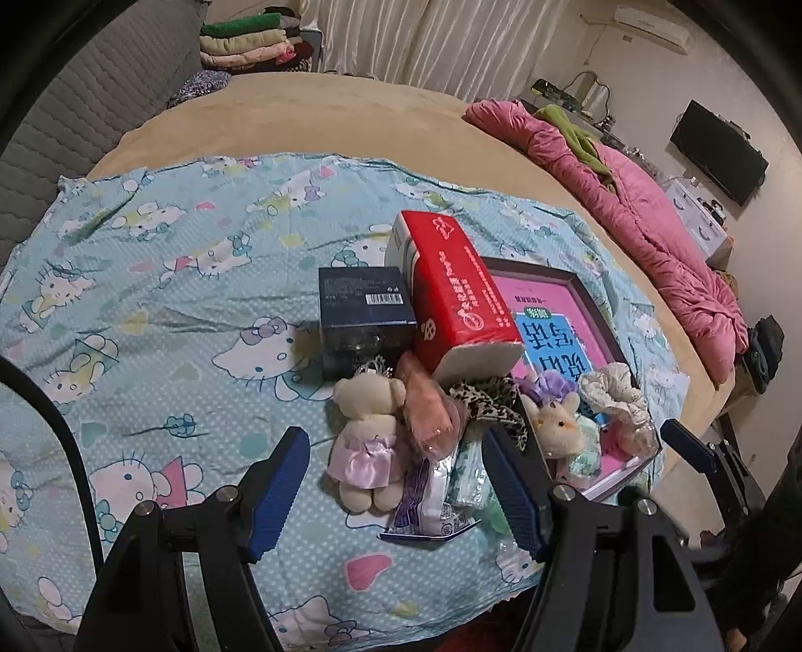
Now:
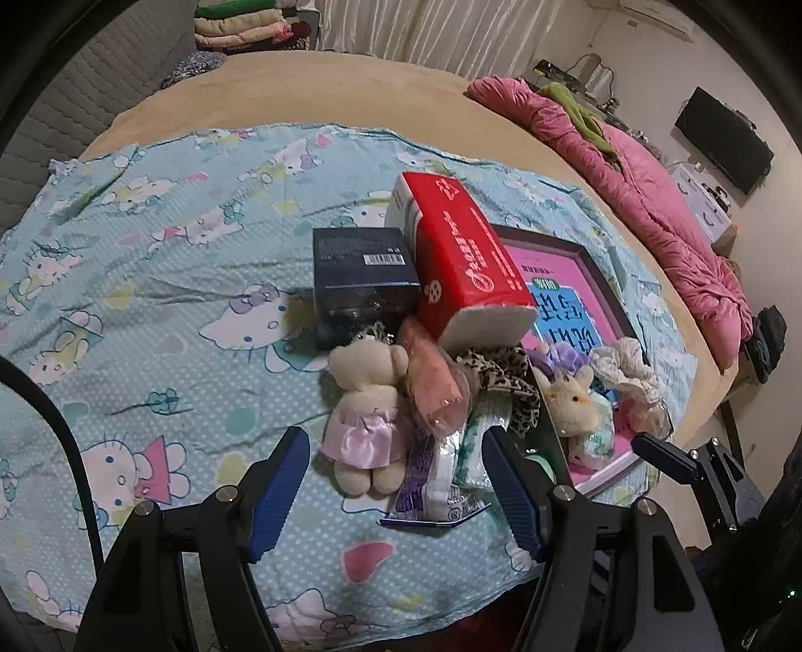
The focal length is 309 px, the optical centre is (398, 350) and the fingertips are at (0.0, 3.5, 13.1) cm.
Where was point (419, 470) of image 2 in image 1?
[415, 490]
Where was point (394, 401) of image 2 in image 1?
[393, 429]
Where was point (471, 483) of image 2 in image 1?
[461, 502]
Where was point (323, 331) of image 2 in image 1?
[328, 362]
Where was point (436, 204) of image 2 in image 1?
[433, 245]
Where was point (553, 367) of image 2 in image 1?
[541, 395]
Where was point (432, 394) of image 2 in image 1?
[426, 423]
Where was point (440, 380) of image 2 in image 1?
[434, 411]
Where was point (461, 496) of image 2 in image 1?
[453, 513]
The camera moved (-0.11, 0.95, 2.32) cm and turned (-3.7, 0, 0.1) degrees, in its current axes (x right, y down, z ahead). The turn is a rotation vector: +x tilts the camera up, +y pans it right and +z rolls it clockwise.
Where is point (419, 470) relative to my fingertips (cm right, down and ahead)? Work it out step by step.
Match in image 1: (415, 490)
Lens distortion: small
With the camera's turn undone = (415, 490) rotated by (3.7, 0, -0.1) degrees = (415, 467)
Shift in x = 415 - 419 = -4 px, too small to triangulate
Estimated depth ≈ 18.0 cm
Right of the camera ≈ 1.3 cm
Down from the camera ≈ 7.4 cm
Offset = (right, down, depth) - fingertips = (1.3, 7.4, 18.0) - (0.0, 3.5, 13.1) = (1.3, 3.9, 4.9) cm
If I closed now, would that point be between the fingertips? no
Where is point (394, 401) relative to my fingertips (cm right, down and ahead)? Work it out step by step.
Match in image 1: (393, 429)
Lens distortion: small
With the camera's turn undone = (393, 429) rotated by (3.7, 0, -0.1) degrees = (393, 408)
Shift in y = 408 - 401 = 7 px, too small to triangulate
Estimated depth ≈ 19.6 cm
Right of the camera = (x - centre x) * depth / focal length = (394 - 398) * 19.6 / 309 = -0.3 cm
Down from the camera = (y - centre y) * depth / focal length = (401 - 350) * 19.6 / 309 = 3.2 cm
Offset = (right, down, depth) - fingertips = (-0.3, 3.2, 19.6) - (0.0, 3.5, 13.1) = (-0.3, -0.3, 6.5) cm
If I closed now, would that point be between the fingertips? no
